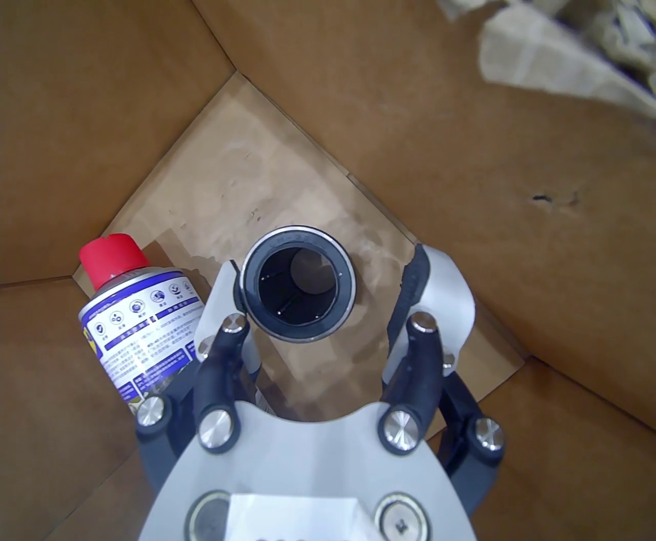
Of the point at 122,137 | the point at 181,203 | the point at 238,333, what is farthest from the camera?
the point at 181,203

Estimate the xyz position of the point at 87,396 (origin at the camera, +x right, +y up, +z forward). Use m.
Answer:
(-0.148, -0.088, 0.148)

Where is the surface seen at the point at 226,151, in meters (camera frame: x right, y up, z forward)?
(-0.068, 0.081, 0.180)

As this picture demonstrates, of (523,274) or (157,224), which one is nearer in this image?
(523,274)

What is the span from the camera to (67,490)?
0.351 ft

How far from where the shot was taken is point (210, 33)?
0.459 feet

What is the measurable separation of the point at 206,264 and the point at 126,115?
10.6 centimetres

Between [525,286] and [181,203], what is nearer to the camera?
[525,286]

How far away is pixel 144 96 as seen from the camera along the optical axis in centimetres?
14.0

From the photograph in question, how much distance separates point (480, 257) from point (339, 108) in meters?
0.09

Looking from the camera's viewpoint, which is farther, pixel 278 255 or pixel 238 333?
pixel 278 255

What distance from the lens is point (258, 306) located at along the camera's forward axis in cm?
10.1

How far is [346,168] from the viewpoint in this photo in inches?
6.57

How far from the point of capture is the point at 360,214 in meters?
0.17

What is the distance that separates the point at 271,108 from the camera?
17.4cm

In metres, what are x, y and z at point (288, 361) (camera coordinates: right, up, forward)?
(-0.022, -0.076, 0.183)

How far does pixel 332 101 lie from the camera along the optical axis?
3.93 inches

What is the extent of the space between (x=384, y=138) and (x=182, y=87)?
0.14 meters

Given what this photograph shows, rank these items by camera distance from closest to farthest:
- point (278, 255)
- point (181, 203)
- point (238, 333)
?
point (238, 333), point (278, 255), point (181, 203)

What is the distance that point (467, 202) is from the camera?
0.08m

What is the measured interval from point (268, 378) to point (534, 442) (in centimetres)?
16.9

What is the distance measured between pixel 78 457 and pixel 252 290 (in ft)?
0.47

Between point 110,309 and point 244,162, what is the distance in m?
0.12
